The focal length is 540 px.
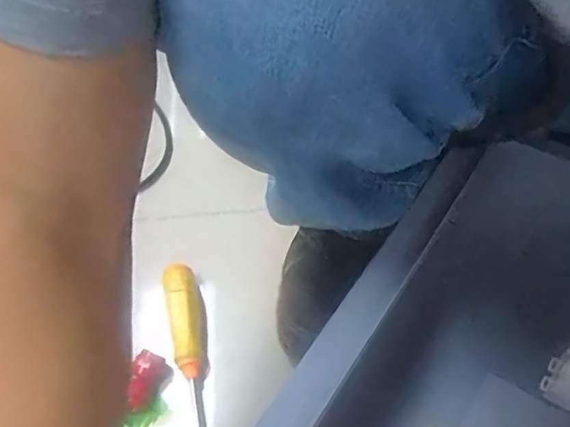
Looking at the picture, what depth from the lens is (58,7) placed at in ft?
0.583

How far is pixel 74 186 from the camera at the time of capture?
214 millimetres

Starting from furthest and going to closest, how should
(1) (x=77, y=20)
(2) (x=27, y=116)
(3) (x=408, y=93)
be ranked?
(3) (x=408, y=93)
(2) (x=27, y=116)
(1) (x=77, y=20)

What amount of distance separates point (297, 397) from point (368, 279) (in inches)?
3.74

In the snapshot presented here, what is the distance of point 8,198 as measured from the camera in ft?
0.698

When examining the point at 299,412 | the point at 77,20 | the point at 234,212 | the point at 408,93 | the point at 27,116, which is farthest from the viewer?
the point at 234,212

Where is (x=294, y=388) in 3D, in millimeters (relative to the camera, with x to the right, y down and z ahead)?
(6, 110, 335)

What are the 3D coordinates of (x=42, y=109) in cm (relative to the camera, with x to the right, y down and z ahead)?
(-8.4, -3.6, 20.5)

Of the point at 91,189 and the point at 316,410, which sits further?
the point at 316,410

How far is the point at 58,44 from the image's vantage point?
0.604 ft

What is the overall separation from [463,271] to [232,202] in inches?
10.51

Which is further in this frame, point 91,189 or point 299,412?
point 299,412

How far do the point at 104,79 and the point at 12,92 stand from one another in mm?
32

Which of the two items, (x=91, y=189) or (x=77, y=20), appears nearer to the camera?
(x=77, y=20)

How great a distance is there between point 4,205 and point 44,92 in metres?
0.046

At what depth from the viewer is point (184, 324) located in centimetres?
51.4

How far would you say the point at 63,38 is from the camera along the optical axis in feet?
0.602

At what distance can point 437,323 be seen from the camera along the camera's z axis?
0.525 metres

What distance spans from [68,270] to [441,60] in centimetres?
16.7

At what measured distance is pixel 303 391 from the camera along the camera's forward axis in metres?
0.334

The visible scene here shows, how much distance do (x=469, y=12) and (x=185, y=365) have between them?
0.401 meters

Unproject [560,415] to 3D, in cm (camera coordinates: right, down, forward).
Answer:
(20.8, 15.3, 38.0)

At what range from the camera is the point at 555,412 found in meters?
0.383
